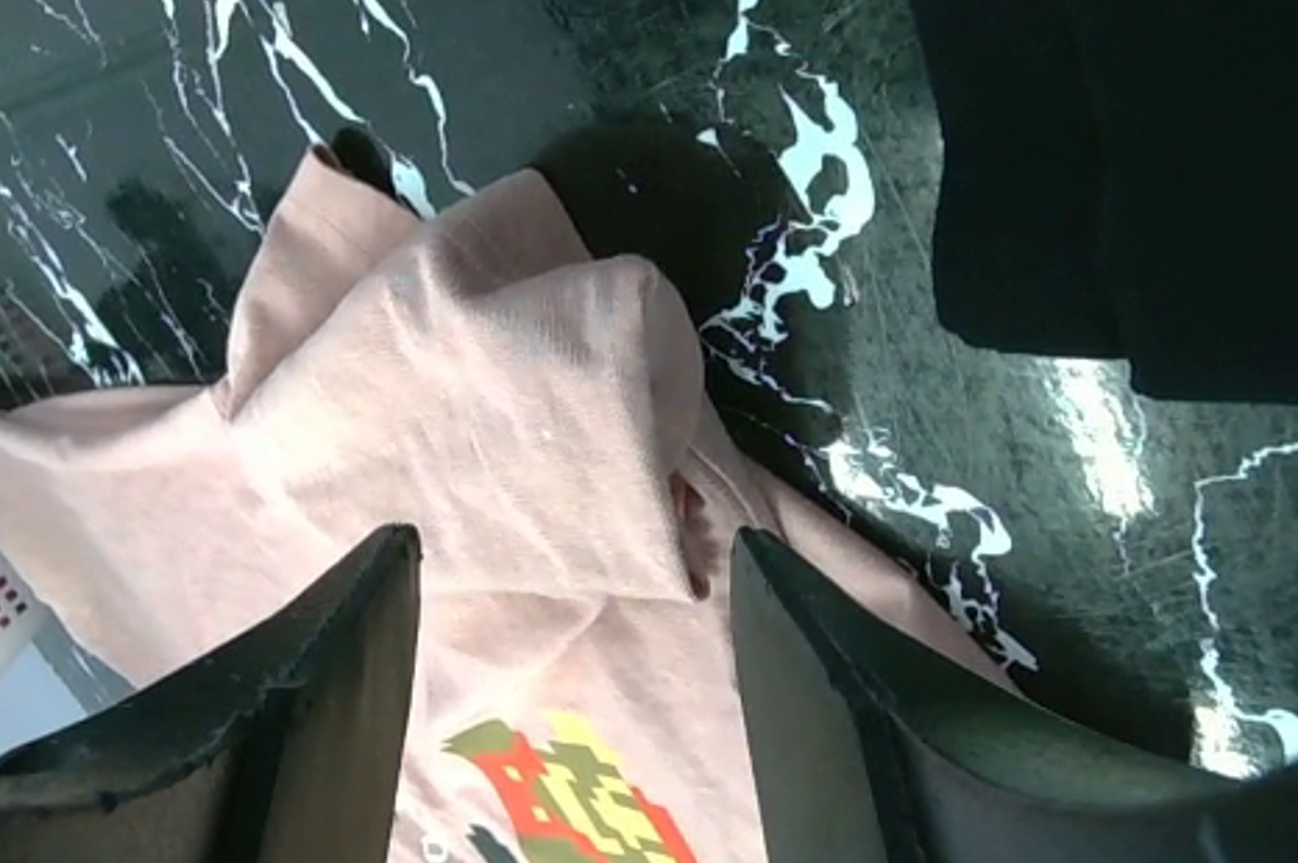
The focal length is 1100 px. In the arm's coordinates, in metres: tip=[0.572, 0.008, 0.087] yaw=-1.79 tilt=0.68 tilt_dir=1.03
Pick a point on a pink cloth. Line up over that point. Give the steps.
Pink cloth: at (452, 374)
Where the gripper would land: (824, 302)
Gap right in the image: about -0.058 m
Gap up in the image: about -0.020 m
Image right, in the arm's axes = (cos(yaw), sin(yaw)) = (cos(-1.79), sin(-1.79)) = (-0.217, -0.976)
Image up, in the arm's axes = (-sin(yaw), cos(yaw)) = (0.976, -0.217)
Move = gap right * image right + gap up * image up = -0.058 * (-0.217, -0.976) + (-0.020) * (0.976, -0.217) = (-0.007, 0.061) m
New position = tip + move = (0.572, 0.008) + (-0.007, 0.061) = (0.565, 0.069) m
Length of the move = sqrt((-0.007)^2 + 0.061^2) = 0.061 m
Lined up already (within 0.02 m)? 0.061 >= 0.02, so no
